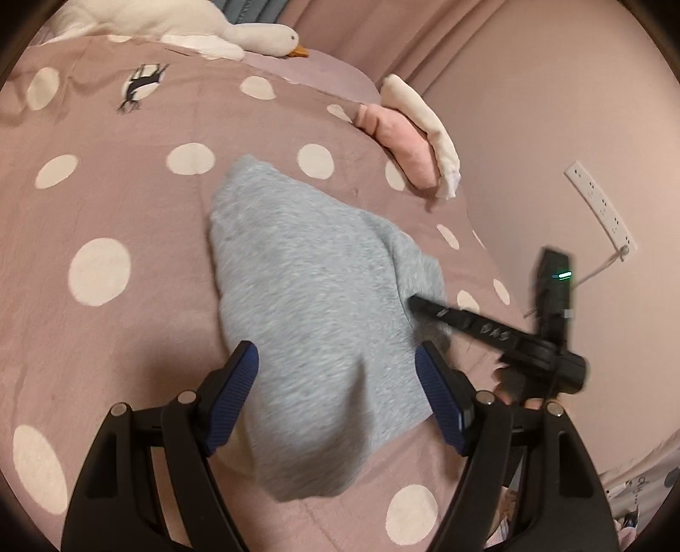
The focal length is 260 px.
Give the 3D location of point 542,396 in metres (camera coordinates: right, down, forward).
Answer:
(0.150, 0.089, 0.135)

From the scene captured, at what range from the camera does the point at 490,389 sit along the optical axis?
1.051 feet

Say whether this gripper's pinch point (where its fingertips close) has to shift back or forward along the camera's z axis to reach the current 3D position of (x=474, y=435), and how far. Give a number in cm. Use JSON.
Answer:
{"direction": "back", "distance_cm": 7.0}

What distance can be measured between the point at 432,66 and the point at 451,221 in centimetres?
108.2

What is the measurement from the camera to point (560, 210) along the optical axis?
70.8 cm

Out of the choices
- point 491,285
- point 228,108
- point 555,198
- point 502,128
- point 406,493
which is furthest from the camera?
point 502,128

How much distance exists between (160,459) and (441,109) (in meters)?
1.548

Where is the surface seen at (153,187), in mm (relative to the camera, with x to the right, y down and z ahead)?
(-208, -100, 221)

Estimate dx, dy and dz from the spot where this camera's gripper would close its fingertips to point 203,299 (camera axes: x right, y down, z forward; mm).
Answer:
(-113, -17, 63)

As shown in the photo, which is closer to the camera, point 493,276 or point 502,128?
point 493,276

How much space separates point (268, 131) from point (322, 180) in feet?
0.383

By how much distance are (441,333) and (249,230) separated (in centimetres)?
18.5

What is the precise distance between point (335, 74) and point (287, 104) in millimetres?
525

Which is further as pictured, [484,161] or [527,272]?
[484,161]

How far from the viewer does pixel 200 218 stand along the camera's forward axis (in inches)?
9.23

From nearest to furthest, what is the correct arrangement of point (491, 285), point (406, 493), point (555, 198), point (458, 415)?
point (458, 415), point (406, 493), point (491, 285), point (555, 198)

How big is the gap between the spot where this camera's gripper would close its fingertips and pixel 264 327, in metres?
0.052

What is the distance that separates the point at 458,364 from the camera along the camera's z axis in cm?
31.7

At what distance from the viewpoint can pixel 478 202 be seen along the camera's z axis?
1.006 m

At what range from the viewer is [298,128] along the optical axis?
0.376 metres

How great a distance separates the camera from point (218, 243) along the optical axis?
0.620 ft

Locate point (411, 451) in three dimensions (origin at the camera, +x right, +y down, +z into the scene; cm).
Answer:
(6.8, 16.9, 20.5)

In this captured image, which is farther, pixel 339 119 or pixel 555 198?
pixel 555 198

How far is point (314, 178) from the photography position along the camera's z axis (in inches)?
14.82

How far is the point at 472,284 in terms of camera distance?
46.7 cm

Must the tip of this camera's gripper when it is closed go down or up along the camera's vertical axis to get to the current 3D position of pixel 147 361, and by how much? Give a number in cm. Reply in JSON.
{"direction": "down", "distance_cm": 2.5}

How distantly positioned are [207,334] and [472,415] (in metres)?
0.183
